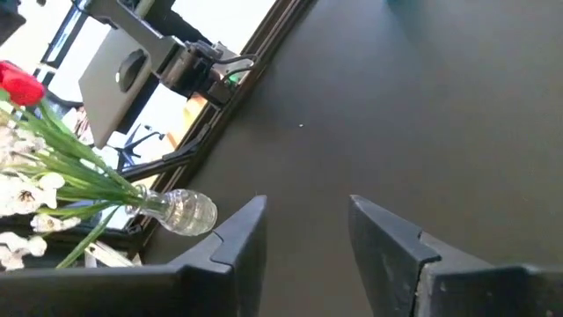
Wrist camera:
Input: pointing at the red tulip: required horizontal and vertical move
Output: 283 mm left and 26 mm up
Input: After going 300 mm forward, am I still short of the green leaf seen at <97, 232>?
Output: no
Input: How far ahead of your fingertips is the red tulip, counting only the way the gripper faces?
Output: 200 mm
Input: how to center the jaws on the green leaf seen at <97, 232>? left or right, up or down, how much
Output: 239 mm left and 145 mm down
